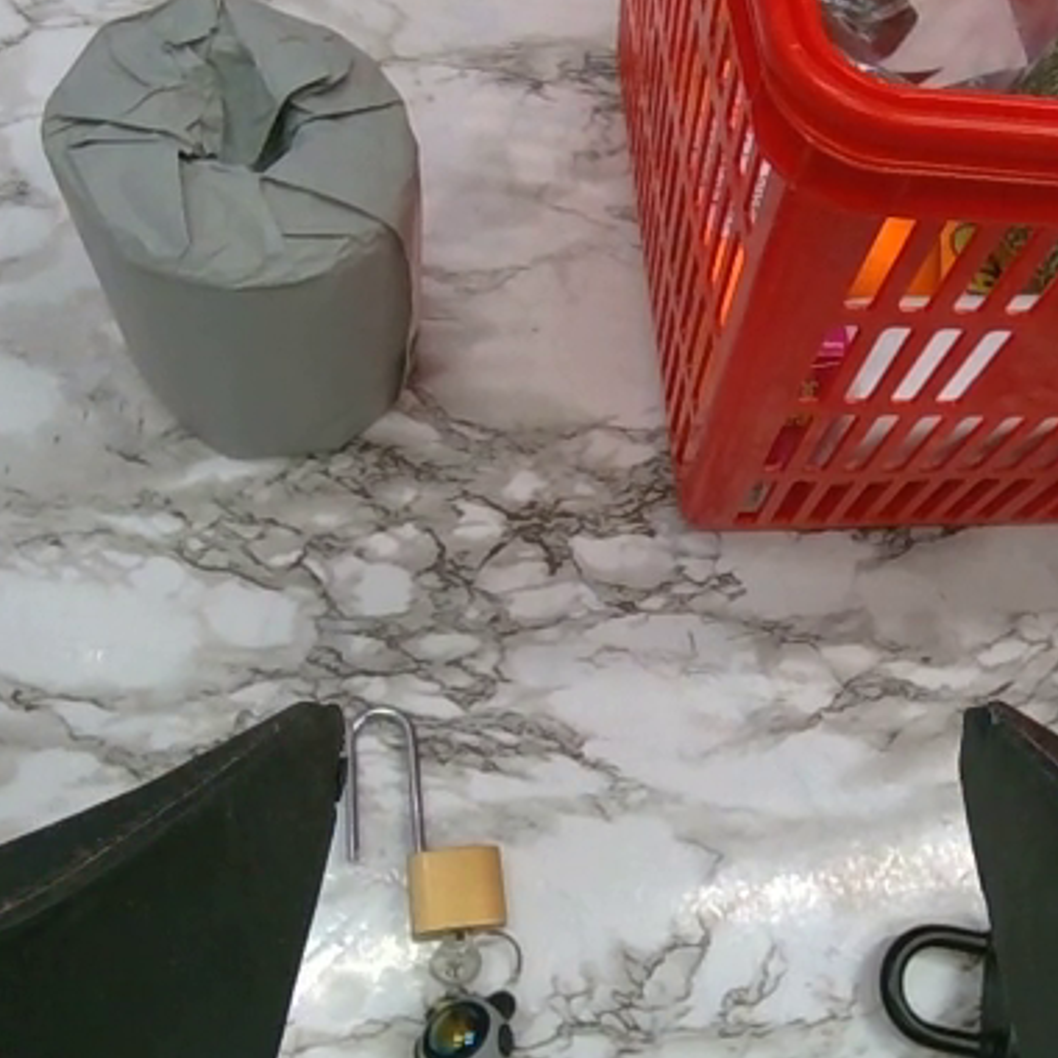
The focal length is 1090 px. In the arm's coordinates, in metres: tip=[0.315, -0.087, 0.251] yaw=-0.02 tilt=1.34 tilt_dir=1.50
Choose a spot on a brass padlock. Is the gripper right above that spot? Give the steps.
Brass padlock: at (455, 883)
Spot straight below the gripper: (510, 960)
Gap right in the picture ≈ -0.019 m
Gap up in the picture ≈ 0.022 m
Picture right, in the arm's axes = (cos(yaw), sin(yaw)) = (cos(-0.02), sin(-0.02)) = (1.000, -0.020)
Picture up, in the arm's axes = (-sin(yaw), cos(yaw)) = (0.020, 1.000)
Move = gap right · picture right + gap up · picture up = -0.019 · (1.000, -0.020) + 0.022 · (0.020, 1.000) = (-0.019, 0.022) m
Target = tip + move = (0.315, -0.087) + (-0.019, 0.022) = (0.296, -0.065) m
Distance to move = √((-0.019)² + 0.022²) = 0.029 m
Lined up (within 0.02 m)? 0.029 ≥ 0.02, so no
